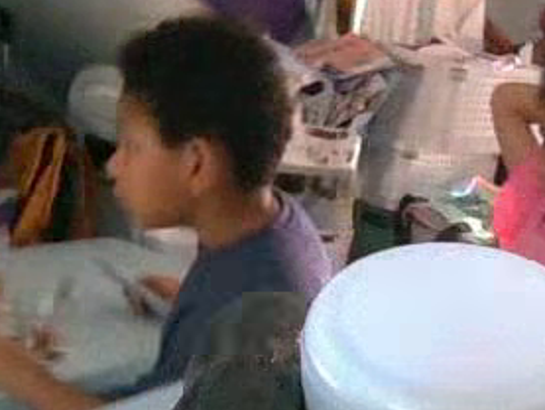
> How far does the spot at column 451, row 395 lie from the point of view of this shot in inches? Number only.
2.4
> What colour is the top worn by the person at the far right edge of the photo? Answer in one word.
Pink
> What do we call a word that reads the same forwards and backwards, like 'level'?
A word that reads the same in both directions is called a palindrome.
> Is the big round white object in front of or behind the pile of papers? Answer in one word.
Front
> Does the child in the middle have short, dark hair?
Yes, short and dark.
